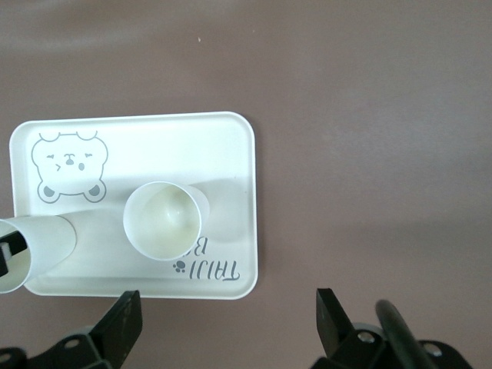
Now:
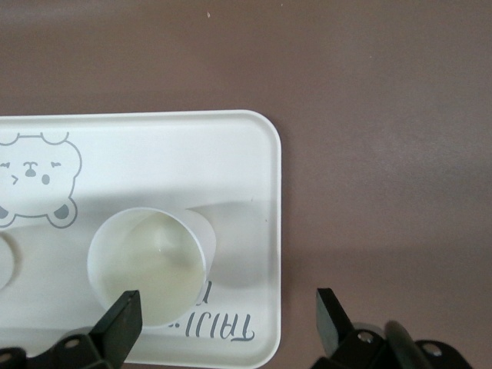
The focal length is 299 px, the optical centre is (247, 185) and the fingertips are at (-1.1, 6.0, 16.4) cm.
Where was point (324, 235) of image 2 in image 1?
[288, 202]
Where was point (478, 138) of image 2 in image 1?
[398, 128]
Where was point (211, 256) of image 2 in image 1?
[206, 219]
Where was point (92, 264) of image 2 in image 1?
[127, 223]
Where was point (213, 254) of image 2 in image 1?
[208, 217]
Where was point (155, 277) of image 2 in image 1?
[167, 234]
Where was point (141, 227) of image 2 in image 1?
[155, 198]
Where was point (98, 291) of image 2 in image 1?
[132, 240]
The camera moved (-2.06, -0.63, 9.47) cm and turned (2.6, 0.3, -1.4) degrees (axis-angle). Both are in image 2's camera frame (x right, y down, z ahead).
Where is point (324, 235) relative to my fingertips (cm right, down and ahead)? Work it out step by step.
Match in image 1: (288, 202)
Lens distortion: small
Without the rotation = (288, 202) rotated by (-2.6, -0.3, 1.4) degrees = (286, 217)
Shift in x = 286 - 324 = -38 px
Pixels from centre = 286 - 247 = 39 px
Depth = (focal length * move right - pixels from centre * move ahead) / shift = (299 * (-2.06) - 39 * 9.47) / (-38) = (-615.94 - 369.33) / (-38) = -985.27 / (-38) = 25.9 cm
Right of the camera = (x - centre x) * depth / focal length = (324 - 247) * 25.9 / 299 = 6.7 cm
Down from the camera = (y - centre y) * depth / focal length = (235 - 185) * 25.9 / 299 = 4.3 cm
Offset = (right, down, depth) - fingertips = (6.7, 4.3, 25.9) - (-1.1, 6.0, 16.4) = (7.8, -1.7, 9.5) cm
Between the fingers? no
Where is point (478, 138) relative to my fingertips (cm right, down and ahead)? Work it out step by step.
Match in image 1: (398, 128)
Lens distortion: small
Without the rotation = (398, 128) rotated by (-2.6, -0.3, 1.4) degrees = (396, 146)
Shift in x = 396 - 478 = -82 px
Pixels from centre = 396 - 247 = 149 px
Depth = (focal length * move right - pixels from centre * move ahead) / shift = (299 * (-2.06) - 149 * 9.47) / (-82) = (-615.94 - 1411.03) / (-82) = -2026.97 / (-82) = 24.7 cm
Right of the camera ~ 19.3 cm
Down from the camera ~ -4.0 cm
Offset = (right, down, depth) - fingertips = (19.3, -4.0, 24.7) - (-1.1, 6.0, 16.4) = (20.4, -10.0, 8.3) cm
Between the fingers? no
